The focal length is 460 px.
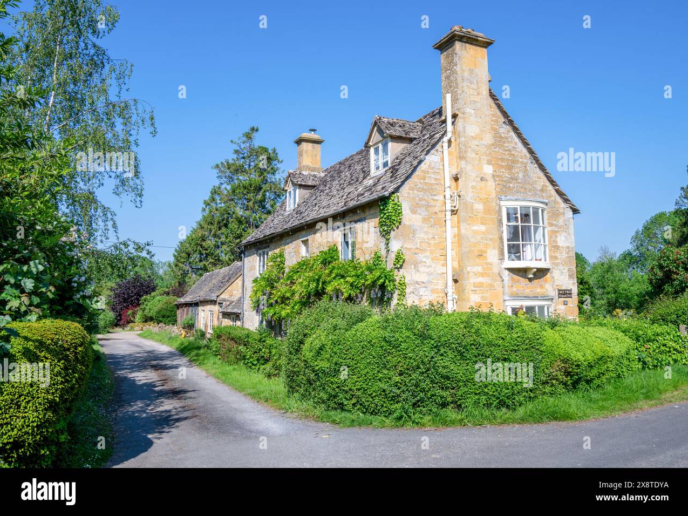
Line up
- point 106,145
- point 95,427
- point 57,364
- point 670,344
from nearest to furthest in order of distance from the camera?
point 57,364, point 95,427, point 670,344, point 106,145

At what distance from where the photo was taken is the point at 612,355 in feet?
37.6

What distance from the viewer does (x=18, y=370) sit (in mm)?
5746

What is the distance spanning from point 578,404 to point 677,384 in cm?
443

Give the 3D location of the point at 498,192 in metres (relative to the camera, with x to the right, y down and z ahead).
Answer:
(5.22, -2.20, 15.52)

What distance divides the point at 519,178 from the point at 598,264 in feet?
85.5

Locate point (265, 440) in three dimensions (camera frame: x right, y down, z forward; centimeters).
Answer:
(-144, 333, 839)

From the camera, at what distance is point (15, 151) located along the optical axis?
8128 mm

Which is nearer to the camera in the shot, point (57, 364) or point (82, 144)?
point (57, 364)

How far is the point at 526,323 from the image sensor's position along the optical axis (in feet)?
34.1

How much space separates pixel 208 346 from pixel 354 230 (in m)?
12.9

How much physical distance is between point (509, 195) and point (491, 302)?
13.0ft

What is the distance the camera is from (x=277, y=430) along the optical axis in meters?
9.40

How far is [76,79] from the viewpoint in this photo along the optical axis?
16987 mm

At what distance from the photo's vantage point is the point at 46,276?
6.82m

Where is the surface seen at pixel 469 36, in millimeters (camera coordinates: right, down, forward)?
(4124, -7296, 15117)

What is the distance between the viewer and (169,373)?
19.1 m

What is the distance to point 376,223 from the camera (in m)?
14.7

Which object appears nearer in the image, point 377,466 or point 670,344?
point 377,466

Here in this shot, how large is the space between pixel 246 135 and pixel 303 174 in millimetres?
24372

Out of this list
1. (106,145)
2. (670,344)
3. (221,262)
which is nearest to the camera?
(670,344)

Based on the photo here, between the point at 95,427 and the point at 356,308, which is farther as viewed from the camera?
the point at 356,308
